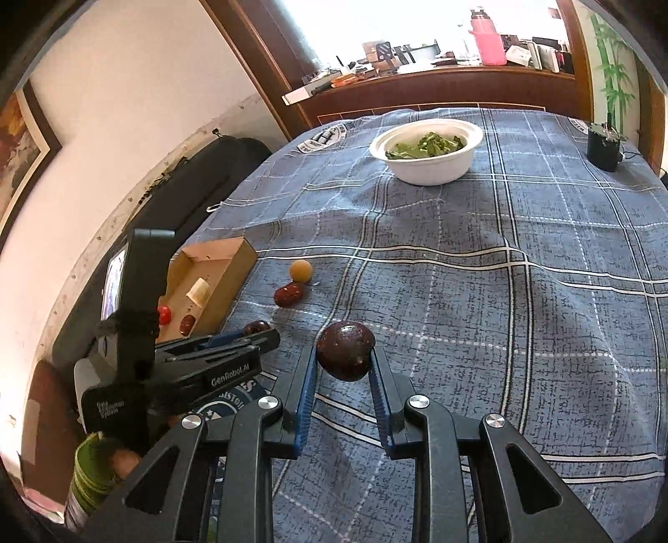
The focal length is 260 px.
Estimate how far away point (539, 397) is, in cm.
11.8
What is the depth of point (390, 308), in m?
0.21
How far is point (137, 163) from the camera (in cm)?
99.4
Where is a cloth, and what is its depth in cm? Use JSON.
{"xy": [513, 287], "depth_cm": 16.9}
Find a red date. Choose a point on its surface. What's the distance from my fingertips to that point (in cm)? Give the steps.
Where the fingertips would meet: pixel (342, 358), depth ~ 12.9 cm
Red date: pixel (288, 295), depth ~ 25.4 cm
Forward = object depth - fingertip depth = 25.4 - 12.9 = 12.5 cm
Right of the fingertips ~ -5.3 cm
Down from the fingertips ~ -2.9 cm
Total distance = sqrt(forward**2 + right**2 + down**2) = sqrt(12.5**2 + (-5.3)**2 + (-2.9)**2) = 13.9 cm
